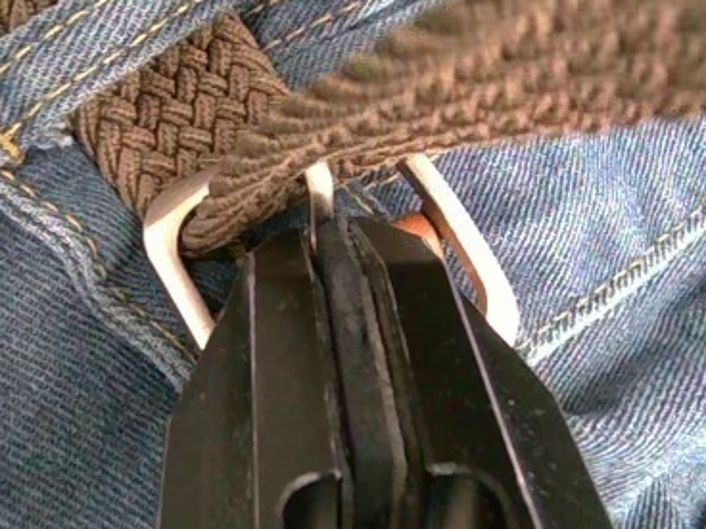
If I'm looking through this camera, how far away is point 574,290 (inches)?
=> around 5.0 in
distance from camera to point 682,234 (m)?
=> around 0.139 m
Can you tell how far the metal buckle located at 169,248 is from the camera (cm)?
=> around 9.2 cm
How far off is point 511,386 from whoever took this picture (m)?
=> around 0.067 m
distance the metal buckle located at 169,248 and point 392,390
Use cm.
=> around 3.9 cm
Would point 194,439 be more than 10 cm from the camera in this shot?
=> no
